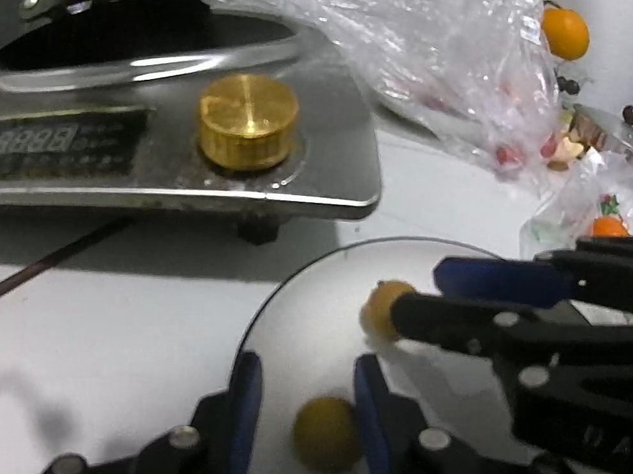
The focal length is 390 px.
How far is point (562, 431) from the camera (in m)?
0.062
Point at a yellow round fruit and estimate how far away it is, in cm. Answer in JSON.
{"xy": [326, 441], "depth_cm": 11.3}
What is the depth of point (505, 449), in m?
0.132
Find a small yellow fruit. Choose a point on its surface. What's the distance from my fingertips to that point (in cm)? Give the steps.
Where the fingertips would meet: at (302, 369), depth ~ 13.1 cm
Small yellow fruit: at (379, 306), depth ~ 15.7 cm
Forward = object depth - fingertip depth = 15.7 - 13.1 = 2.6 cm
Right of the fingertips ~ 3.1 cm
Down from the fingertips ~ -1.9 cm
Distance = sqrt(forward**2 + right**2 + down**2) = sqrt(2.6**2 + 3.1**2 + (-1.9)**2) = 4.5 cm
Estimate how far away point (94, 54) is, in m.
0.194
